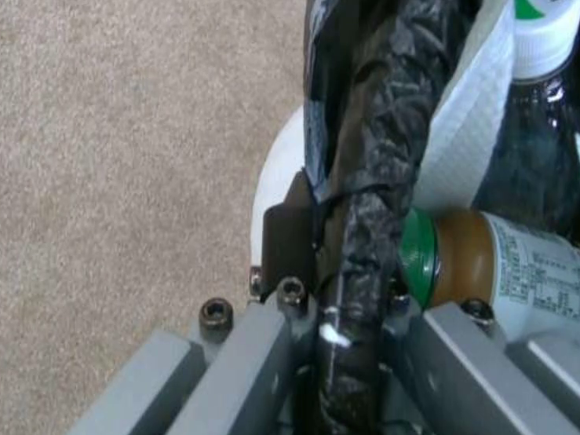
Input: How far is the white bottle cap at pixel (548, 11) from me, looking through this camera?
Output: Maybe 12.9 centimetres.
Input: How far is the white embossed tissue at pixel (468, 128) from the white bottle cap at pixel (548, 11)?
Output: Close to 4.1 centimetres.
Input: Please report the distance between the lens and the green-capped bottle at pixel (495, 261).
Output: It's 14.7 centimetres away.
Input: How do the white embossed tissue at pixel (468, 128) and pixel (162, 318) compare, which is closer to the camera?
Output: I'd say the white embossed tissue at pixel (468, 128).
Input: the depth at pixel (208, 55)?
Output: That's 50.0 centimetres.
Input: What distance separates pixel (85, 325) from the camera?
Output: It's 37.4 centimetres away.
